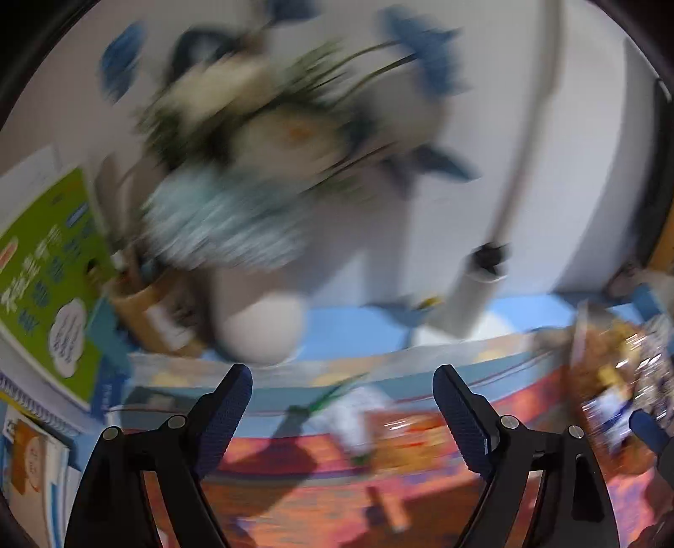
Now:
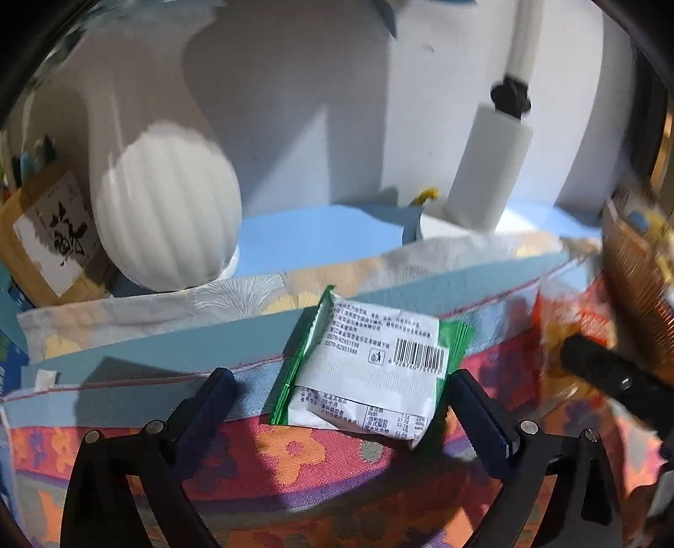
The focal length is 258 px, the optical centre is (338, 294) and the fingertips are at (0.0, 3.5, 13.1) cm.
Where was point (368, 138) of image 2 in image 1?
[392, 267]
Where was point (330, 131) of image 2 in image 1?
[365, 260]
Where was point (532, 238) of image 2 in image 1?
[502, 341]
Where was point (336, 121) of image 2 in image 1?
[368, 255]
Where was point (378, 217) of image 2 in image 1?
[394, 316]
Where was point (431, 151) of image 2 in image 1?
[437, 273]
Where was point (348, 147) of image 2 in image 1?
[377, 272]
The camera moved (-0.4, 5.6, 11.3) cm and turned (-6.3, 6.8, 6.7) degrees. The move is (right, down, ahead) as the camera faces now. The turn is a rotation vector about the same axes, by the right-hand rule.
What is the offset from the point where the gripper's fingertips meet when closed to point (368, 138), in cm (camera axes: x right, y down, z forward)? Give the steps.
Same point in image 1: (392, 267)
Lens distortion: too large to triangulate
Depth ≈ 18.2 cm
Right of the camera ≈ 2.5 cm
Down from the camera ≈ -12.7 cm
Offset = (right, down, depth) - fingertips = (2.5, -12.7, 18.2) - (0.0, 3.5, 13.1) = (2.5, -16.2, 5.1) cm
Between the fingers? no
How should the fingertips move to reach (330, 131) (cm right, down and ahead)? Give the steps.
Same point in image 1: (365, 260)
Lens distortion: too large to triangulate
Depth ≈ 17.0 cm
Right of the camera ≈ -0.6 cm
Down from the camera ≈ -12.5 cm
Offset = (right, down, depth) - fingertips = (-0.6, -12.5, 17.0) - (0.0, 3.5, 13.1) = (-0.6, -16.0, 3.9) cm
Between the fingers? no
